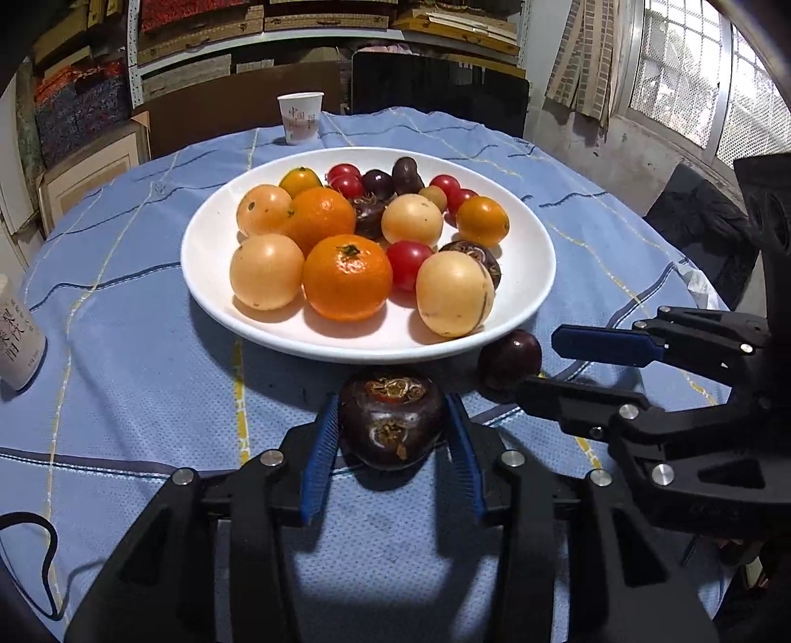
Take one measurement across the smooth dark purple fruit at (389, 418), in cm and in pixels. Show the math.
True span ~ 3.9 cm
Opposite edges: (339, 418), (442, 418)
Span in pixels = 442 - 339 = 103 px
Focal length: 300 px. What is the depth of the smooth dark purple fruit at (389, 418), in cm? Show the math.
Distance = focal length * true span / span in pixels = 300 * 3.9 / 103 = 11.4 cm
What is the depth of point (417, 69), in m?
0.96
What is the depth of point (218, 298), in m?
0.14
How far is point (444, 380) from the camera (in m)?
0.15
